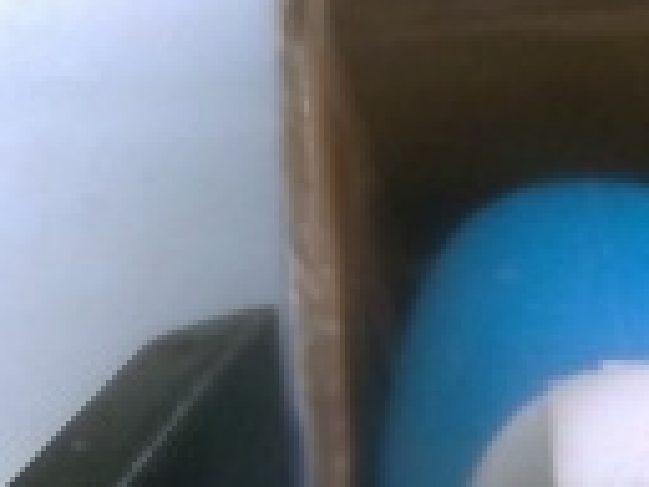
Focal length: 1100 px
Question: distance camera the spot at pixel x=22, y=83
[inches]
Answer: 13 inches

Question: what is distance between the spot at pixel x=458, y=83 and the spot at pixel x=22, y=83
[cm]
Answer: 20 centimetres

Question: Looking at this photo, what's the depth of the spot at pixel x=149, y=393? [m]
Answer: 0.09 metres

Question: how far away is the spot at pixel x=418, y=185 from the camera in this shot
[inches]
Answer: 8 inches

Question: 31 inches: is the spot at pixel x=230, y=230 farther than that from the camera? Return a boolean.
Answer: false

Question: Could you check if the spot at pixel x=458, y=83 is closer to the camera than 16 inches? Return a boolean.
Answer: true

